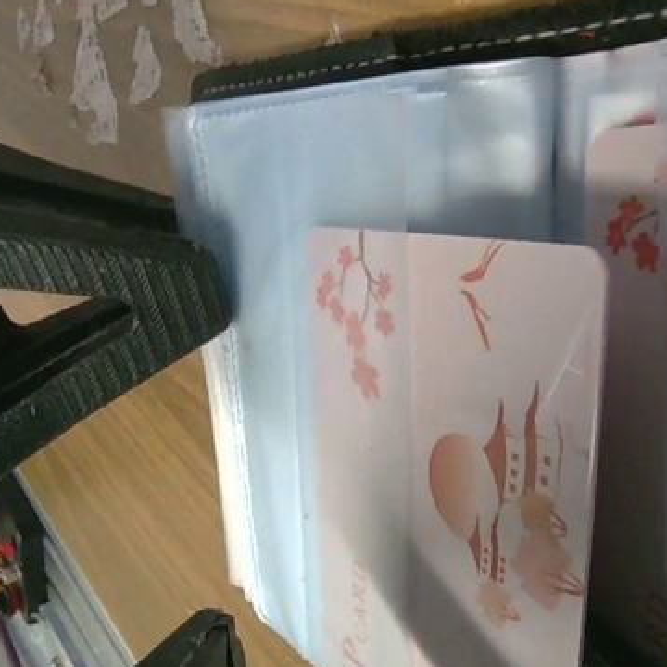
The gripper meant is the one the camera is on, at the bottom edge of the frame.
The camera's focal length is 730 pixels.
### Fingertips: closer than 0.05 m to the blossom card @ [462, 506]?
Yep.

